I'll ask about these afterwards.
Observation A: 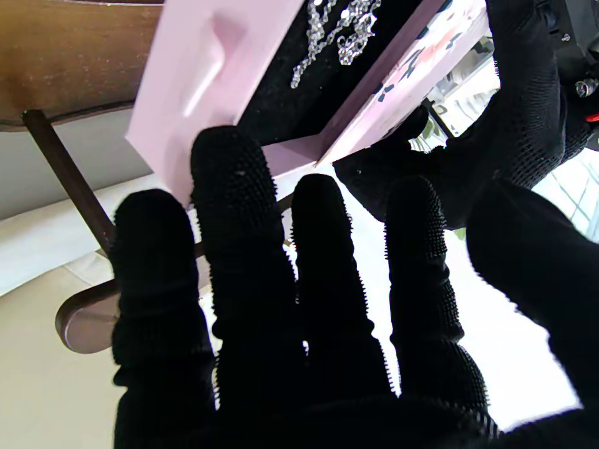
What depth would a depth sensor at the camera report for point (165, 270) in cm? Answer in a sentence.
Point (165, 270) sits about 8.3 cm away.
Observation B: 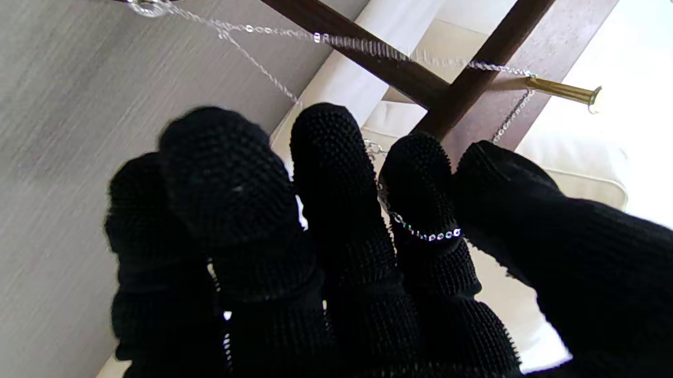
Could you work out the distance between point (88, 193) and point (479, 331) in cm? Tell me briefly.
Close to 25.4 cm.
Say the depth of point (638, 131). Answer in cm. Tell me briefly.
Somewhere near 25.8 cm.
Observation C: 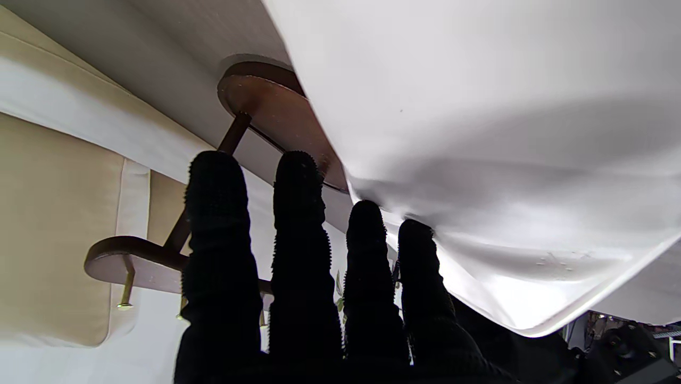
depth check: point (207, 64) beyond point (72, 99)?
No
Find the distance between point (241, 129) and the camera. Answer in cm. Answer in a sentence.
Point (241, 129) sits about 29.5 cm away.
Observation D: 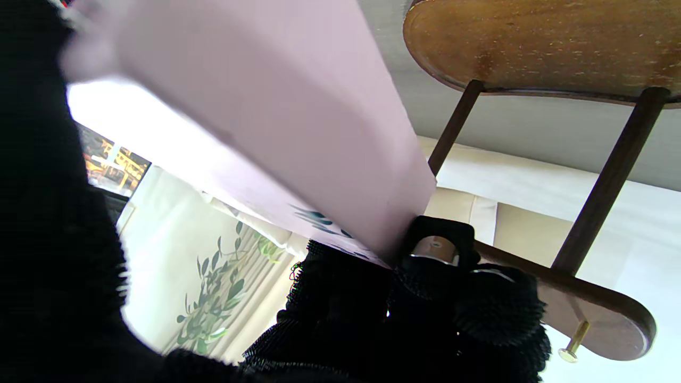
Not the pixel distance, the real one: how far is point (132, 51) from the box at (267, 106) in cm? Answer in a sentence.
It's about 2.2 cm.
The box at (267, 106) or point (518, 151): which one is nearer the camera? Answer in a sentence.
The box at (267, 106) is the nearer one.
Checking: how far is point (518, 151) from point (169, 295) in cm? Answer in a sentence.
The distance is about 85.7 cm.
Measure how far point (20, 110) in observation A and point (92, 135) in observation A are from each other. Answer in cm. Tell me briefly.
About 9.2 cm, straight-line.
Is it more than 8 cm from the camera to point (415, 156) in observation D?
Yes
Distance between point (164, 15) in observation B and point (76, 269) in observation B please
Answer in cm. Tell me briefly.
Approximately 19.7 cm.
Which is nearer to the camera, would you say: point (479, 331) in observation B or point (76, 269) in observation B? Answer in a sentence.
Pretty sure it's point (479, 331) in observation B.
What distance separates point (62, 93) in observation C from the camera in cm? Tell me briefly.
About 32.0 cm.
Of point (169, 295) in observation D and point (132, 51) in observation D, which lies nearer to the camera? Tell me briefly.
Going with point (132, 51) in observation D.
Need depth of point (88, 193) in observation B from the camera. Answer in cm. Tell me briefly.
Approximately 24.7 cm.
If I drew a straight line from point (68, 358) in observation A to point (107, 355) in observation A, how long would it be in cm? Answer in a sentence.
They're about 3.4 cm apart.
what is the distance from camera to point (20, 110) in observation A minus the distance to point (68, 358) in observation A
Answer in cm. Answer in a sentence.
Depth difference is -10.0 cm.
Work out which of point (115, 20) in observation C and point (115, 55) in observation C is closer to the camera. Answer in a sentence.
It's point (115, 20) in observation C.
